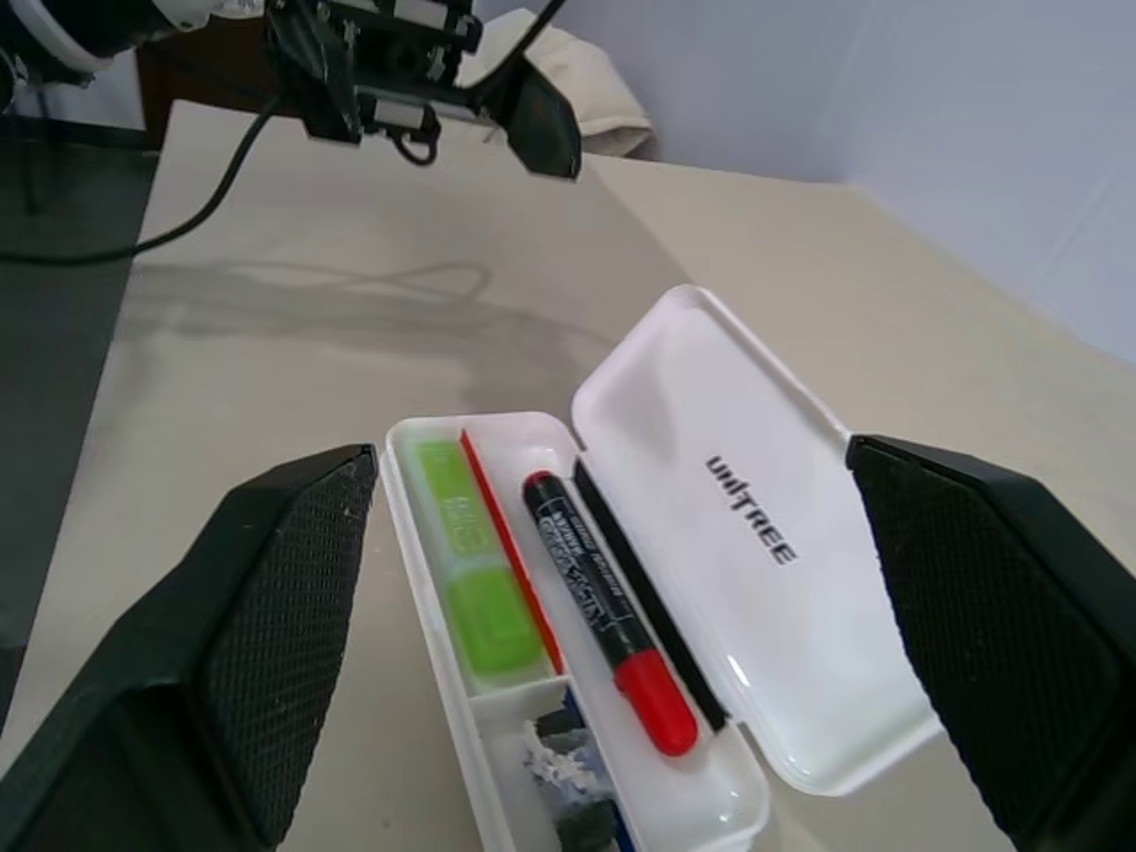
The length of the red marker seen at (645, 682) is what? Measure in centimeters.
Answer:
Roughly 12.6 centimetres.
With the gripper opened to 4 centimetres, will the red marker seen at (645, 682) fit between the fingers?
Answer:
Yes.
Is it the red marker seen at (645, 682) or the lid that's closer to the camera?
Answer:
The red marker.
